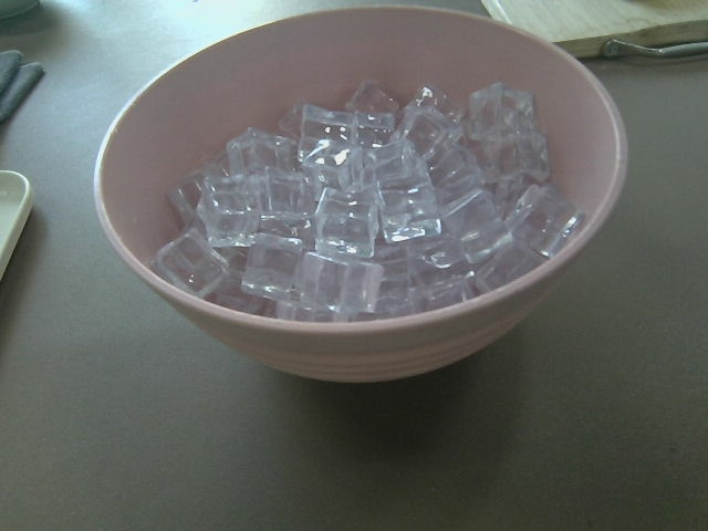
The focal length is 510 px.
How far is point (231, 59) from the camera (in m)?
0.273
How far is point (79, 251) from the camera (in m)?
0.308
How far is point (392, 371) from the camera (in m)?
0.172
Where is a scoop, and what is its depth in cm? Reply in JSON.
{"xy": [16, 190], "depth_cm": 33.8}
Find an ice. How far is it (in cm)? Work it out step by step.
Position in the image: (185, 262)
Edge pixels: (168, 243), (214, 289)
Apparent size = √((214 − 168)² + (289 − 243)²) = 65 px
Actual size ≈ 2.7 cm
Distance = focal length × actual size ÷ apparent size = 510 × 2.7 ÷ 65 = 21.2 cm
